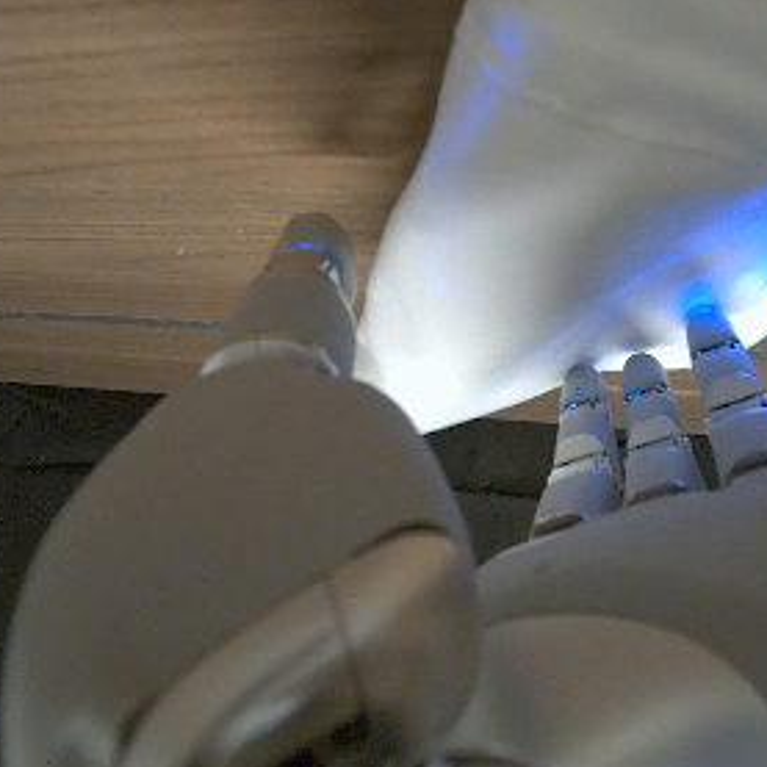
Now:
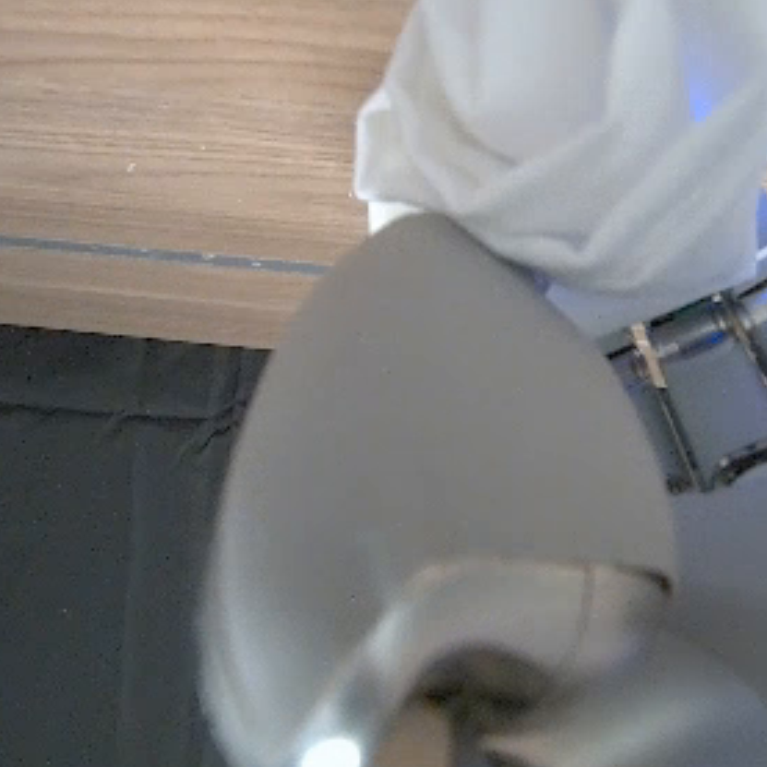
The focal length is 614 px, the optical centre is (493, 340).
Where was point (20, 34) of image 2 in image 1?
[66, 145]
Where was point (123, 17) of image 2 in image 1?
[147, 124]
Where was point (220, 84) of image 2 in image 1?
[242, 174]
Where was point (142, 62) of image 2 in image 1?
[171, 160]
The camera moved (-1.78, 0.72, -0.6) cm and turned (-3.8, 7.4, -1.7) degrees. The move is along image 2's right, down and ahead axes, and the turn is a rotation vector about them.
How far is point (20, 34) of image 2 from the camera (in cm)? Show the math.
Match in image 1: (66, 145)
Lens distortion: small, but non-square pixels can throw off triangulation
Estimated depth ≈ 16.0 cm
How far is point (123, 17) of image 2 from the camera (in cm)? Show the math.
Match in image 1: (147, 124)
Lens distortion: small, but non-square pixels can throw off triangulation
Estimated depth ≈ 14.9 cm
